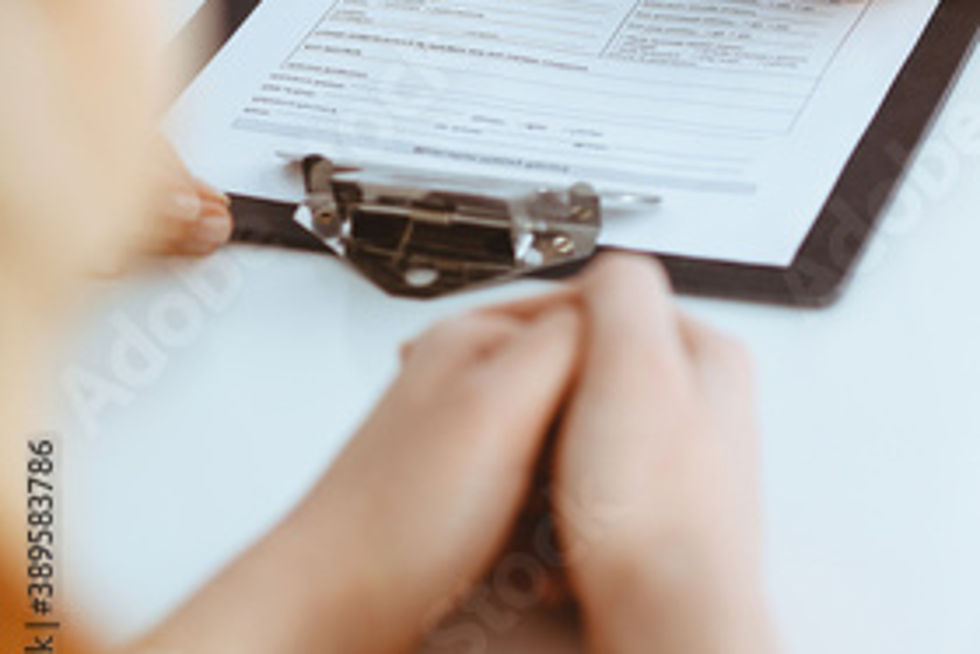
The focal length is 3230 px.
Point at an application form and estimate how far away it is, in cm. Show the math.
Pixel: (558, 29)
Endpoints: (257, 8), (901, 64)
Size in pixels = sqrt((901 - 257)**2 + (64 - 8)**2) = 646 px
Actual size ~ 20.4 cm
Depth = focal length * actual size / size in pixels = 3230 * 20.4 / 646 = 102.0 cm
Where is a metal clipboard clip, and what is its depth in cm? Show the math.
Pixel: (449, 229)
Endpoints: (295, 218), (652, 204)
Size in pixels = sqrt((652 - 295)**2 + (218 - 204)**2) = 357 px
Actual size ~ 10.2 cm
Depth = focal length * actual size / size in pixels = 3230 * 10.2 / 357 = 92.3 cm
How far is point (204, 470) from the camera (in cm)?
82.2
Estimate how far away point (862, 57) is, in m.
1.014
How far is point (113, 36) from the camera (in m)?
0.558
